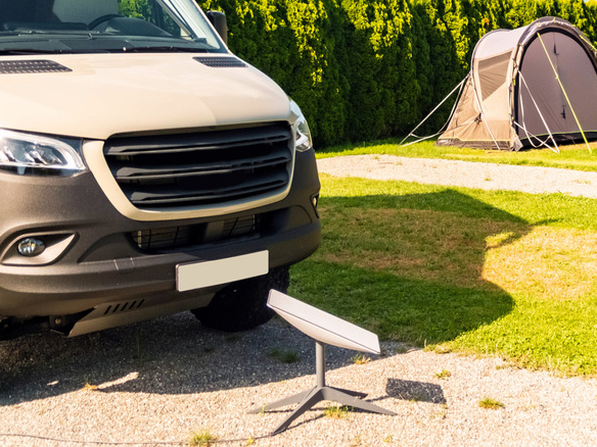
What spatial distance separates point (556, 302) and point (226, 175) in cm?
259

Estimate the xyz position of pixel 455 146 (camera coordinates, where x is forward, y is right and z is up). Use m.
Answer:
(14.63, 2.80, 1.38)

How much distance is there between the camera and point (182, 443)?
3.45 m

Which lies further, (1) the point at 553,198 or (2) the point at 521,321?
(1) the point at 553,198

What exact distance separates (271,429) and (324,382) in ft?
1.19

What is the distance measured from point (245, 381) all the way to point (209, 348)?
1.89 ft

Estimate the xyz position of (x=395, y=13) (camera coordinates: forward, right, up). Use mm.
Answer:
(16096, 1902, 4144)

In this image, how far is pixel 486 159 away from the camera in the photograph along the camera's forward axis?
12.6 m

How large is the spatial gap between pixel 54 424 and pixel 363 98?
42.2 ft

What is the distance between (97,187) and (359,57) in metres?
12.8

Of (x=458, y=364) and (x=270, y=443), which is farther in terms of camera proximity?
(x=458, y=364)

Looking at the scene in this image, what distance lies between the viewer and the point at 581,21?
19.3m

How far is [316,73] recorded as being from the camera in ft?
47.8

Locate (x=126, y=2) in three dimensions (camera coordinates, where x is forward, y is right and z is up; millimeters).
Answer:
(4773, -1021, 1313)

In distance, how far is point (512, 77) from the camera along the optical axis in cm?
1336

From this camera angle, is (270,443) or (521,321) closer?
(270,443)

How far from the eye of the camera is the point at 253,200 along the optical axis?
3859 millimetres

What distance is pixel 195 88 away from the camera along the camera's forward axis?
3.86 meters

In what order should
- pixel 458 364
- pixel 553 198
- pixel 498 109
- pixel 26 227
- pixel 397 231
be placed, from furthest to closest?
pixel 498 109, pixel 553 198, pixel 397 231, pixel 458 364, pixel 26 227

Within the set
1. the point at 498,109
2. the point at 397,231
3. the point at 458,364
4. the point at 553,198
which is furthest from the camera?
the point at 498,109

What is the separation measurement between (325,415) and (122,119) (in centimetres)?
161

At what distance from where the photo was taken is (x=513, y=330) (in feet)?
15.6

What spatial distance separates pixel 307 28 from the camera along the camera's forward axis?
14.4 meters
